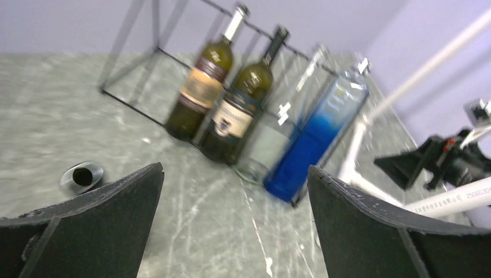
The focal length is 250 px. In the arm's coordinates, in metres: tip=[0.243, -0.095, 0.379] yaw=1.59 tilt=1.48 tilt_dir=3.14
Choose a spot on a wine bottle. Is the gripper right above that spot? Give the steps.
Wine bottle: at (200, 92)
Spot straight below the gripper: (182, 259)
Offset right in the picture ≈ -0.020 m (as if seen from straight overhead; perspective puts the point's pixel right of the landing spot)
Offset up in the picture ≈ 0.279 m
Picture right, in the arm's axes = (cos(yaw), sin(yaw)) = (cos(1.59), sin(1.59)) = (-0.019, 1.000)
Picture up, in the arm's axes = (-sin(yaw), cos(yaw)) = (-1.000, -0.019)
Move = offset right · picture right + offset up · picture up = -0.020 · (-0.019, 1.000) + 0.279 · (-1.000, -0.019) = (-0.279, -0.025) m
Target = tip + move = (0.243, -0.095) + (-0.279, -0.025) = (-0.036, -0.120) m
Length of the move = √((-0.279)² + (-0.025)²) = 0.280 m
Lined up (within 0.02 m)? 0.280 ≥ 0.02, so no
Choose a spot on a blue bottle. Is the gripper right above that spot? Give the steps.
Blue bottle: at (334, 112)
Spot straight below the gripper: (182, 259)
Offset right in the picture ≈ 0.226 m
Offset up in the picture ≈ 0.234 m
Picture right, in the arm's axes = (cos(yaw), sin(yaw)) = (cos(1.59), sin(1.59)) = (-0.019, 1.000)
Picture up, in the arm's axes = (-sin(yaw), cos(yaw)) = (-1.000, -0.019)
Move = offset right · picture right + offset up · picture up = 0.226 · (-0.019, 1.000) + 0.234 · (-1.000, -0.019) = (-0.238, 0.222) m
Target = tip + move = (0.243, -0.095) + (-0.238, 0.222) = (0.005, 0.127) m
Length of the move = √((-0.238)² + 0.222²) = 0.325 m
Lined up (within 0.02 m)? 0.325 ≥ 0.02, so no
